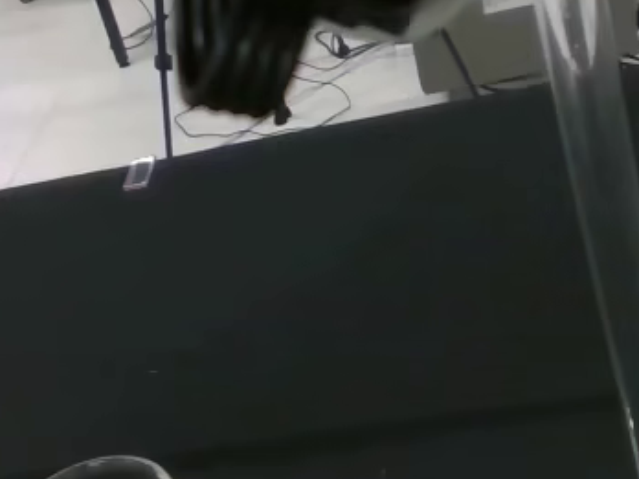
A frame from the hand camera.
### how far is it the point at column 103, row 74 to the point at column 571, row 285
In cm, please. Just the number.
278.5

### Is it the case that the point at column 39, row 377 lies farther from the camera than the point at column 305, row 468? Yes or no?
yes

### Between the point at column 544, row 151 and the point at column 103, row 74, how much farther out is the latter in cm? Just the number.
250.1

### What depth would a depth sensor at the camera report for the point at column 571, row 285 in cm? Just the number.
61.0

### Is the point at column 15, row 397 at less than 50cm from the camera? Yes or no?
no

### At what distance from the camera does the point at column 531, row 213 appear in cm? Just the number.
68.0

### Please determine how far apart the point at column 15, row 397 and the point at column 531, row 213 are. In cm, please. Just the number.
32.0

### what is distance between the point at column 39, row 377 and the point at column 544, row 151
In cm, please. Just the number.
34.9

